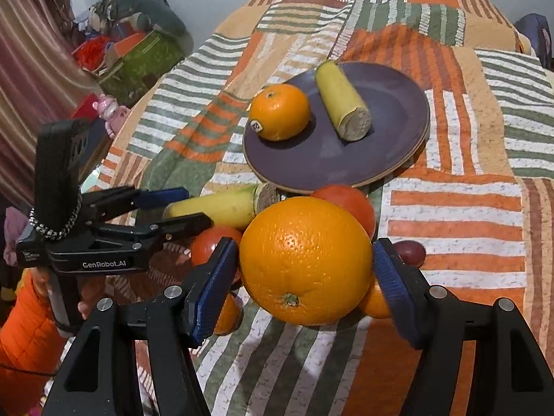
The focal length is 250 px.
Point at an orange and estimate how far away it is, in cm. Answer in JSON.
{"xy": [305, 253], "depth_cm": 9.9}
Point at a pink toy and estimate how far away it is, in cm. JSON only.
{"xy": [107, 107], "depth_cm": 71.5}
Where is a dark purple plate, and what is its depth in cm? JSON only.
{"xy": [314, 160], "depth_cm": 23.5}
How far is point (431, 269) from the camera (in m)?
0.144
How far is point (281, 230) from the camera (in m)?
0.105
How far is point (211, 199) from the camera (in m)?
0.203
